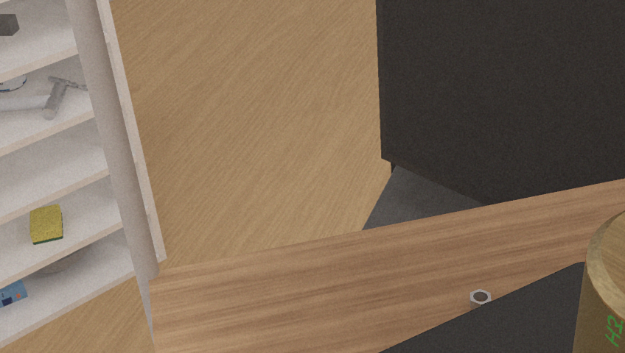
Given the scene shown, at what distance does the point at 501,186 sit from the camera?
83.3 centimetres

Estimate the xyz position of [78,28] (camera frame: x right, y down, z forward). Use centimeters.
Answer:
(-9.9, -6.3, 35.8)

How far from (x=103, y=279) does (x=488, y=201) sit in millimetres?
1235

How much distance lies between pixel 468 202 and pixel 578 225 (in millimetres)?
572

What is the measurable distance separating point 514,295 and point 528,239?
0.178 ft

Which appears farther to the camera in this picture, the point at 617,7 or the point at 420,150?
the point at 420,150

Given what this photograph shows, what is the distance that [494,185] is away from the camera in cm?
84.0

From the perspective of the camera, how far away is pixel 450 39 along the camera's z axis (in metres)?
0.793

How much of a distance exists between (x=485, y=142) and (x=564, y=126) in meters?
0.094

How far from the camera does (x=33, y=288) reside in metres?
1.880

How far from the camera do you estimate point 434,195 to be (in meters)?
1.037

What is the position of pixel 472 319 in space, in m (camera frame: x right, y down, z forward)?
(0.073, 0.066, 0.386)

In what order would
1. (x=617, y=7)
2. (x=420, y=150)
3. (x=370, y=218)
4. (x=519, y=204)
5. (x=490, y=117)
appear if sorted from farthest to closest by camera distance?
(x=370, y=218), (x=420, y=150), (x=490, y=117), (x=617, y=7), (x=519, y=204)

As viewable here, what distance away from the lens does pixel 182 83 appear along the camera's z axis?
2.675m

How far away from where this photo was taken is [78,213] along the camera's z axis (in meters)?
1.863

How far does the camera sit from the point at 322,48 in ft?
9.195

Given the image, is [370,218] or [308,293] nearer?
[308,293]

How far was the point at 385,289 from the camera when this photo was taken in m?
0.419

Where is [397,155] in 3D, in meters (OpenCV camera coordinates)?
(0.093, -0.023, 0.924)

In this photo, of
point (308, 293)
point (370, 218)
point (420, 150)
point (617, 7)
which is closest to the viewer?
point (308, 293)

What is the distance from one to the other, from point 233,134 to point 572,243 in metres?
1.992

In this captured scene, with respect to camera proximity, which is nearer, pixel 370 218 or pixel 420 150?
pixel 420 150
